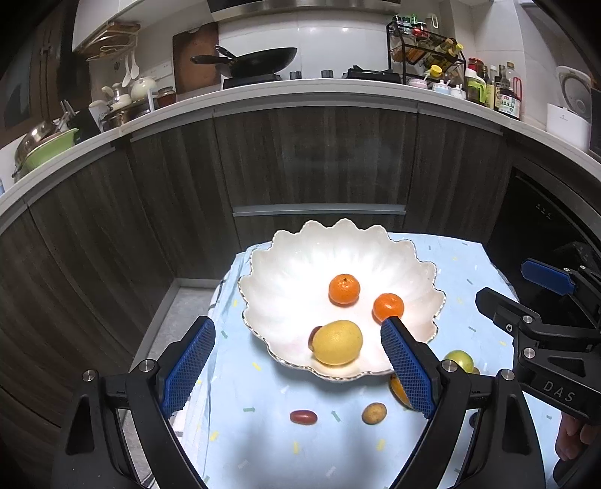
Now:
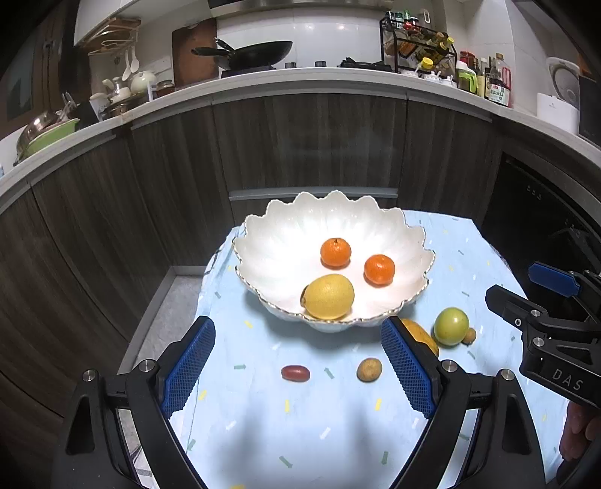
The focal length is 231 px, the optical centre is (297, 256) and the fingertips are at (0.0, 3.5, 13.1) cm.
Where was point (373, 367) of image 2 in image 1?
[378, 413]
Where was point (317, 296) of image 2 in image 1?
[326, 347]
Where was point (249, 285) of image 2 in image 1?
[257, 334]
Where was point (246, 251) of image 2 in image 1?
[252, 291]
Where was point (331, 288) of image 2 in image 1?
[340, 338]
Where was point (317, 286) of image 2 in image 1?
[325, 336]
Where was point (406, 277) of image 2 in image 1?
[415, 315]
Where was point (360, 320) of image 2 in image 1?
[368, 373]
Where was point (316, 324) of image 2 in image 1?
[324, 376]
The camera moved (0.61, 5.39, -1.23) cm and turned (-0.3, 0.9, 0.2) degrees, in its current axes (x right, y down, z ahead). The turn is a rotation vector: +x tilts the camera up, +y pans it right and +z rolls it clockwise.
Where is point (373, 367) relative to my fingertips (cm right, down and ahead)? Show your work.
Same point in image 1: (378, 413)
Lens distortion: too large to triangulate
Estimated depth ~ 21.5 cm
Right of the camera ~ 8.0 cm
Down from the camera ~ 11.7 cm
From the fingertips = (right, down, depth) - fingertips = (8.0, 11.7, 21.5) - (0.0, 3.5, 13.1) = (8.0, 8.2, 8.4) cm
Between the fingers? no
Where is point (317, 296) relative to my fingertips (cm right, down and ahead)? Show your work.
Same point in image 1: (326, 347)
Lens distortion: too large to triangulate
Estimated depth ~ 25.5 cm
Right of the camera = (x - centre x) * depth / focal length = (317 - 297) * 25.5 / 231 = 2.2 cm
Down from the camera = (y - centre y) * depth / focal length = (296 - 256) * 25.5 / 231 = 4.4 cm
From the fingertips = (right, down, depth) - fingertips = (2.2, 4.4, 25.5) - (0.0, 3.5, 13.1) = (2.2, 0.9, 12.4) cm
Between the fingers? no
